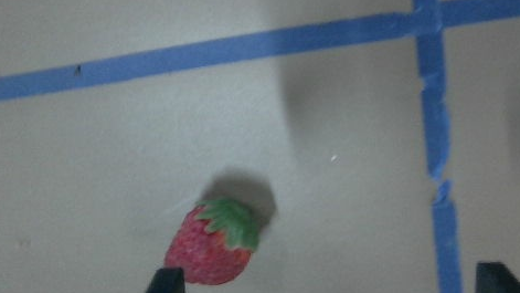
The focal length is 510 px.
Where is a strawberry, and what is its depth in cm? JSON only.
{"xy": [214, 243], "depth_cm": 20.2}
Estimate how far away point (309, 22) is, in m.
0.189
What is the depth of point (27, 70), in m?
0.209
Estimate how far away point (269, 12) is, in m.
0.190
